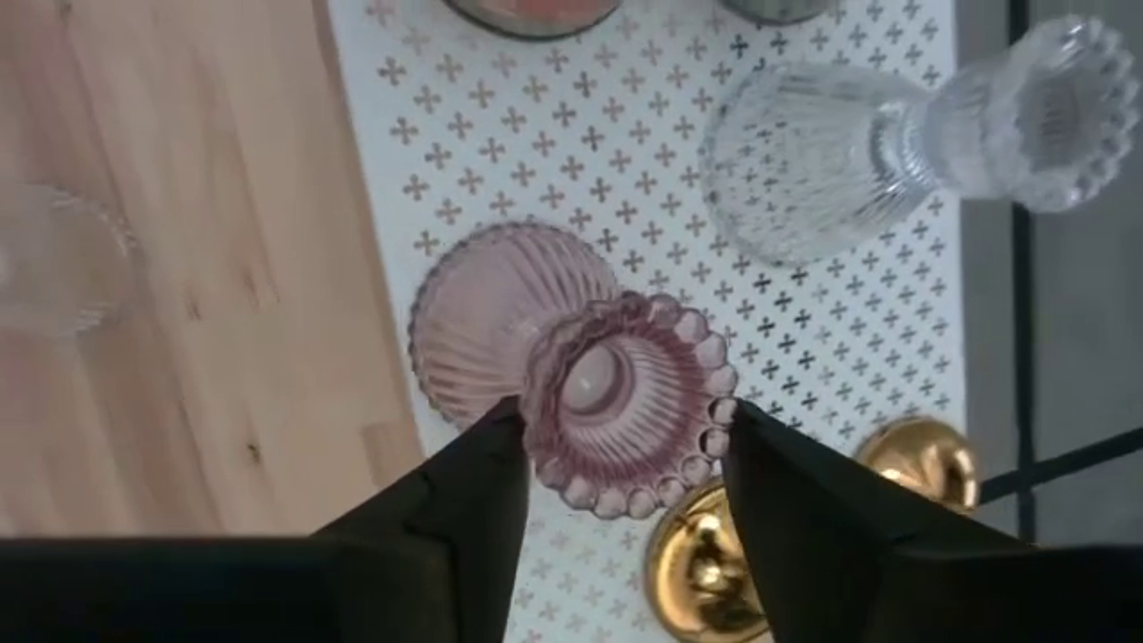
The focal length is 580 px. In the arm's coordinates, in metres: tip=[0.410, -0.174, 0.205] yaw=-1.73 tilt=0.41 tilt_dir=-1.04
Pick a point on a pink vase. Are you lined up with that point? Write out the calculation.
Pink vase: at (661, 390)
Spot straight below the gripper: (628, 421)
Error right in the picture: about 0.001 m
Error up in the picture: about 0.009 m
Picture right, in the arm's axes = (cos(yaw), sin(yaw)) = (cos(-1.73), sin(-1.73)) = (-0.159, -0.987)
Picture up, in the arm's axes = (-sin(yaw), cos(yaw)) = (0.987, -0.159)
Move = error right * picture right + error up * picture up = 0.001 * (-0.159, -0.987) + 0.009 * (0.987, -0.159) = (0.009, -0.002) m
Target = tip + move = (0.410, -0.174) + (0.009, -0.002) = (0.419, -0.176) m
Distance to move = sqrt(0.009^2 + (-0.002)^2) = 0.009 m
Lined up (within 0.02 m)? 0.009 < 0.02, so yes
